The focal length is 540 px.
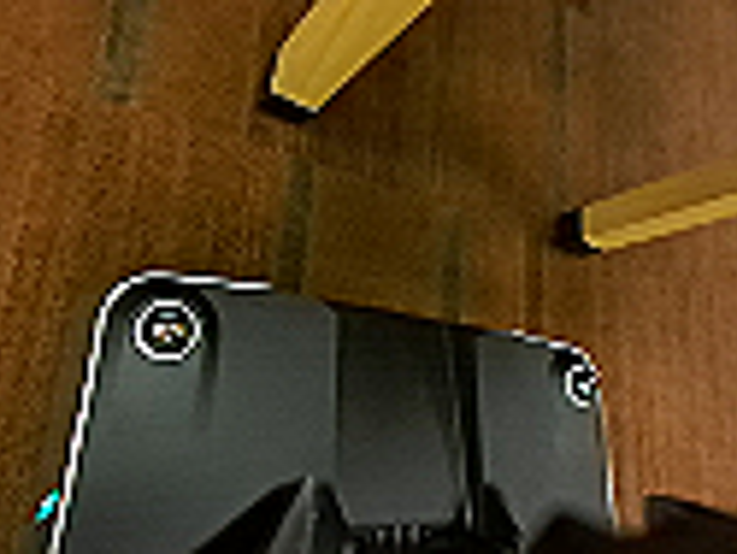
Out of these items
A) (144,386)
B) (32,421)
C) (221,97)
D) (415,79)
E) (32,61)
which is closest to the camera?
(144,386)

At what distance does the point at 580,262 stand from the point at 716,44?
109.0 cm

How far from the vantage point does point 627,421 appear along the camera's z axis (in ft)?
3.993

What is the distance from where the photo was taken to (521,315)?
110.8cm

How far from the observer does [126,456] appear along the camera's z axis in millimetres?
451

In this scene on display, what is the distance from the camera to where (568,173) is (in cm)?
125.5

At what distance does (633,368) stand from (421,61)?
2.819ft

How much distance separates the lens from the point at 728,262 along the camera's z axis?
1542 millimetres

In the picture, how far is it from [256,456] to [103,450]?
0.126 m

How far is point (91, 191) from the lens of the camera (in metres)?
0.750

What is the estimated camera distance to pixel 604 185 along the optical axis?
131.4 centimetres

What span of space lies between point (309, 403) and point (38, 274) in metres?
0.425

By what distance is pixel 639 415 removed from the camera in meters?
1.241

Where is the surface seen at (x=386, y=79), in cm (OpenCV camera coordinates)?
(3.5, -38.2, 103.4)

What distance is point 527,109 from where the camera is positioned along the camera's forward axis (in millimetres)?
1218

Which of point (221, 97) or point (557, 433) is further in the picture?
point (221, 97)

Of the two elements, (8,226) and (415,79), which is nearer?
(8,226)

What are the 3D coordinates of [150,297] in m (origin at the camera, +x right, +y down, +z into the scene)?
(-0.193, 0.018, 0.482)

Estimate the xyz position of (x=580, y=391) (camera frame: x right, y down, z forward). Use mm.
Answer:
(288, 156, 716)

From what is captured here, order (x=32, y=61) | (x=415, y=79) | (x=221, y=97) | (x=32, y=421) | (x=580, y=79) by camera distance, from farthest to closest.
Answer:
(x=580, y=79) > (x=415, y=79) > (x=221, y=97) > (x=32, y=61) > (x=32, y=421)

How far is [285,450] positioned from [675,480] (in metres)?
1.160

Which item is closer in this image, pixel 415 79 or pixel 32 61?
pixel 32 61

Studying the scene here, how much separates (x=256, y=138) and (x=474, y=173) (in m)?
0.463
